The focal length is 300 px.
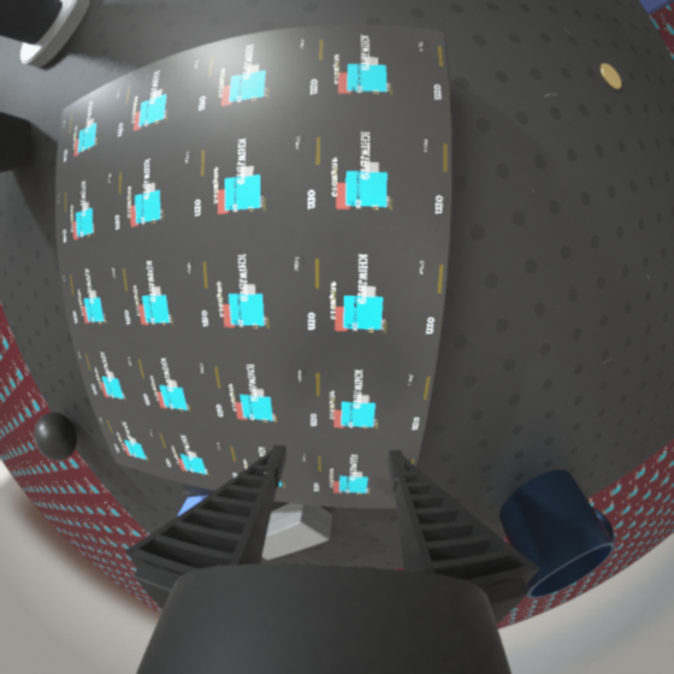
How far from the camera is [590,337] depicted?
0.499 ft

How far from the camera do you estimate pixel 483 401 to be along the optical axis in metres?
0.173

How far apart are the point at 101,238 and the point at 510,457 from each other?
30.1cm

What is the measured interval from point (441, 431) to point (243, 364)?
13.1cm

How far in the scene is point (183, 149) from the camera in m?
0.103

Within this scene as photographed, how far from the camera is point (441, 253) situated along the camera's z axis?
113 millimetres

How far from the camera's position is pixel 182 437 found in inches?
6.18

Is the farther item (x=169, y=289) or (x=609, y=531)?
(x=609, y=531)

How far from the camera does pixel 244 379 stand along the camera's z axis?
13.9cm

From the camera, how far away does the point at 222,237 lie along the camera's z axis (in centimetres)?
11.6

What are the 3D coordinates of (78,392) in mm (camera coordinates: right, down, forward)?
(-238, 52, 202)

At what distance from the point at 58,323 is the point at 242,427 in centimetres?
20.0

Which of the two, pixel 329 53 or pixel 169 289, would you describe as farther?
pixel 169 289

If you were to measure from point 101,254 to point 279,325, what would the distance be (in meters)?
0.108

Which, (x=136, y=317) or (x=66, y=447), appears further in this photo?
(x=66, y=447)

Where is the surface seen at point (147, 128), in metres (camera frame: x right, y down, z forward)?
(-0.090, -0.100, 0.099)

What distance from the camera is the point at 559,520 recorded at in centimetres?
14.8
